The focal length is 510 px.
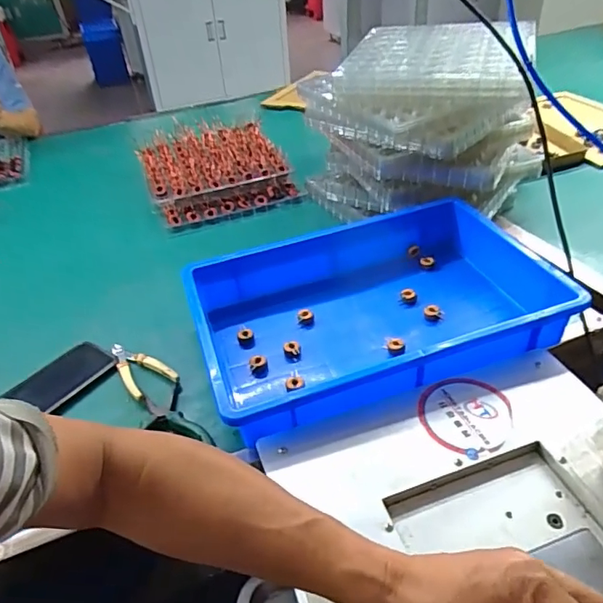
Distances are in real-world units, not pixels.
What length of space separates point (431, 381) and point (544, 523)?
0.548 feet

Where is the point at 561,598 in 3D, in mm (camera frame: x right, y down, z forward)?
(141, 161, 275)

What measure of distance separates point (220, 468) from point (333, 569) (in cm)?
10.5

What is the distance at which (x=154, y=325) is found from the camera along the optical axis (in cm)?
72.3

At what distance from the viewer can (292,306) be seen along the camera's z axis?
2.396 feet

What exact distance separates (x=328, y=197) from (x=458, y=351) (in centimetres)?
45.8

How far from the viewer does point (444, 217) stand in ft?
2.53

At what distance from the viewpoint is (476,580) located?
0.934ft

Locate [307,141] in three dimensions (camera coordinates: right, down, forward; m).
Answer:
(0.016, -0.419, 1.326)

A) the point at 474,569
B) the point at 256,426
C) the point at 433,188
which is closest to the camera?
the point at 474,569

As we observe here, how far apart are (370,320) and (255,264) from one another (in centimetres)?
18.6

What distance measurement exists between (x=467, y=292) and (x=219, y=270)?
1.173 ft

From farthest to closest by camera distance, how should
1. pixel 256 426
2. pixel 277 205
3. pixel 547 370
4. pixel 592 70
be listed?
pixel 592 70 → pixel 277 205 → pixel 547 370 → pixel 256 426

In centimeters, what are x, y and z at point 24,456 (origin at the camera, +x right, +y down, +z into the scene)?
(-17.4, 9.7, 31.9)

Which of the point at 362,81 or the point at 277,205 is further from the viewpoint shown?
the point at 277,205

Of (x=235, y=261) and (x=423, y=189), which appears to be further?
(x=423, y=189)

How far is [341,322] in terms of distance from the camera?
27.78 inches

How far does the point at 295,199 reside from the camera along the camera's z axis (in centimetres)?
98.7

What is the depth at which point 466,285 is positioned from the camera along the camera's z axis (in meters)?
0.74

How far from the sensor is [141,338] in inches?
28.76

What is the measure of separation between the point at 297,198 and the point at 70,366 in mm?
520

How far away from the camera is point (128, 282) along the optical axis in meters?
0.84

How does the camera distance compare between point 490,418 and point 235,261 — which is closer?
point 490,418
